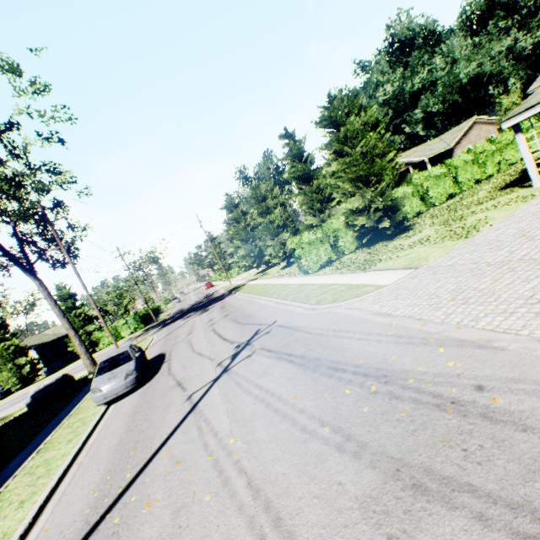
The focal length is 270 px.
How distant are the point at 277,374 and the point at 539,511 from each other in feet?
16.7

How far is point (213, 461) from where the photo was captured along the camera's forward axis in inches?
191

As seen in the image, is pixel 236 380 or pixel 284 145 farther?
pixel 284 145

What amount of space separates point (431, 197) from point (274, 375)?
23517mm

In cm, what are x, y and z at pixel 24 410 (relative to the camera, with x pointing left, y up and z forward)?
(1782, -1018, 1956)

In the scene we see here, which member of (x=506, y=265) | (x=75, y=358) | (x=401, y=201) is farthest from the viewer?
(x=75, y=358)

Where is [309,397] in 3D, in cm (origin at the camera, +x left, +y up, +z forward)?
(-78, -253, 534)

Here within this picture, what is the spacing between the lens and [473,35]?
47.0 metres

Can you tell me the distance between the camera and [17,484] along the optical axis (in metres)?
7.54

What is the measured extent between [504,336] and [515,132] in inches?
548

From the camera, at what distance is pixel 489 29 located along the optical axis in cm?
4147

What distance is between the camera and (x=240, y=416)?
5859mm

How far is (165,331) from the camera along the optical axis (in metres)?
25.6

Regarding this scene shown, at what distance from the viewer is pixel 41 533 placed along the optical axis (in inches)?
204

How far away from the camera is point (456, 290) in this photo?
21.9ft

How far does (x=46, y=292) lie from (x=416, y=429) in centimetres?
2573

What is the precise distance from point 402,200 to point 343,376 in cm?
1472

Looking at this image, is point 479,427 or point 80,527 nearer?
point 479,427

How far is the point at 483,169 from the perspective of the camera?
2330 centimetres

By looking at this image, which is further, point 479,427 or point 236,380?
point 236,380

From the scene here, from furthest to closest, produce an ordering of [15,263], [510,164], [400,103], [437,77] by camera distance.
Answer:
[400,103]
[437,77]
[510,164]
[15,263]

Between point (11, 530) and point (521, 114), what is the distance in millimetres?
21853

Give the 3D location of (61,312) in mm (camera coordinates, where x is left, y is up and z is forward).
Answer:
(16266, -3319, 21031)
